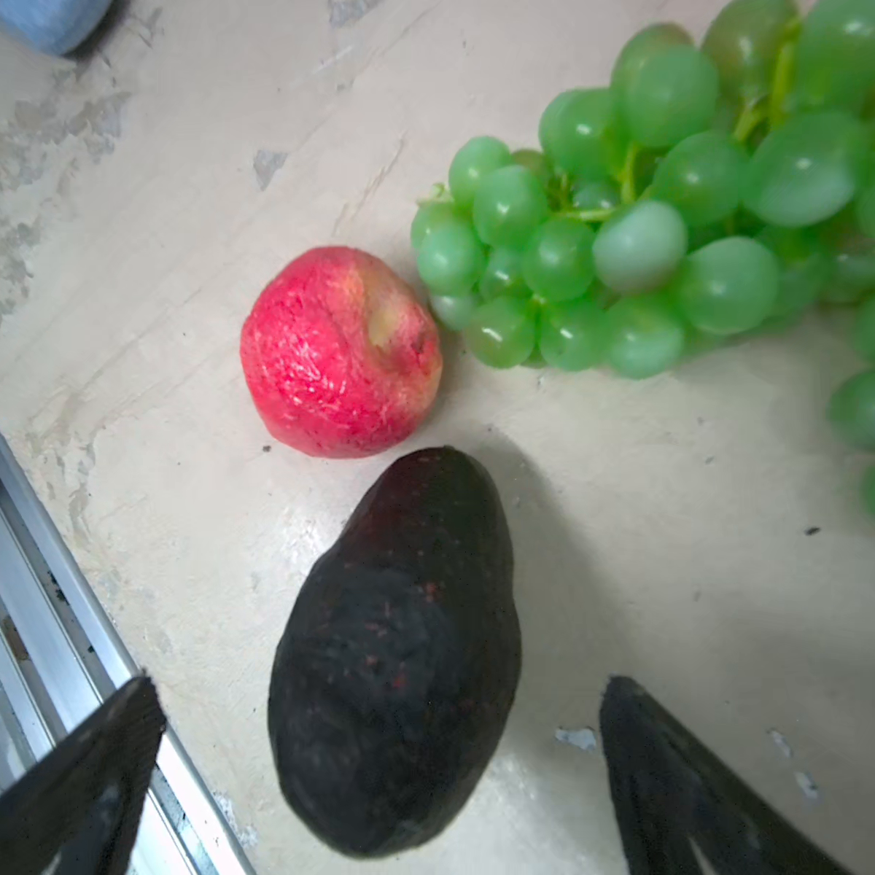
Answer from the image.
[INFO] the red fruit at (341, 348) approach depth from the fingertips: 5.6 cm
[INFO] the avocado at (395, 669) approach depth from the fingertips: 0.6 cm
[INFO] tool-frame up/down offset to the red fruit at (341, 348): 5.0 cm up
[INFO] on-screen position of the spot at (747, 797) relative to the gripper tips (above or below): below
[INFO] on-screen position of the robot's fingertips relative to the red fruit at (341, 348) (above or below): below
